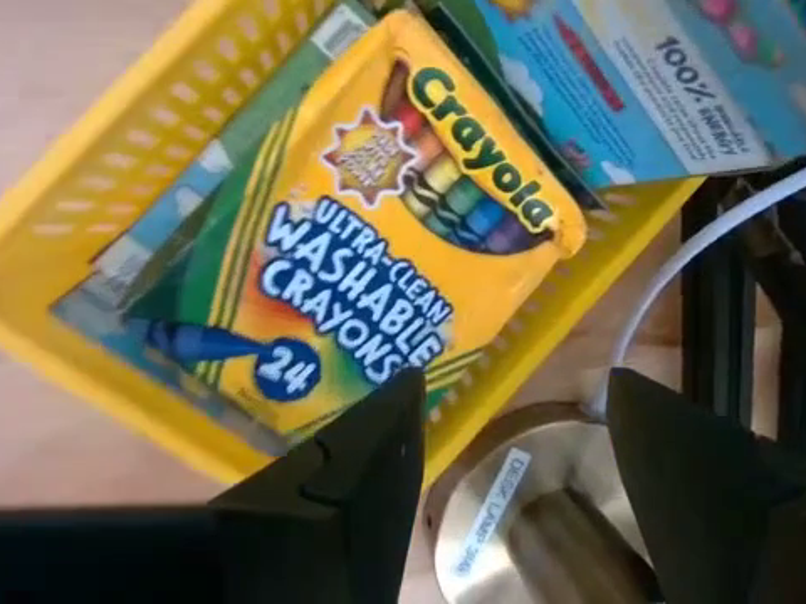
Give the two-axis move, ignoring depth, that centers the gripper on the green-and-yellow crayon box at 395,220.
(a) 0.030 metres right, 0.025 metres down
(b) 0.030 metres right, 0.025 metres up
(c) 0.030 metres left, 0.025 metres down
(d) 0.030 metres left, 0.025 metres up
d
End effector frame, image vertical: up or down toward the yellow basket at 17,260?
(a) up
(b) down
a
How far past the fingertips, in the pointing direction, is the yellow basket at 17,260?
(a) 0.024 metres
(b) 0.013 metres
b
Tell me the sideways offset of the yellow basket at 17,260 relative to the end effector.
(a) 0.106 metres left
(b) 0.106 metres right
a
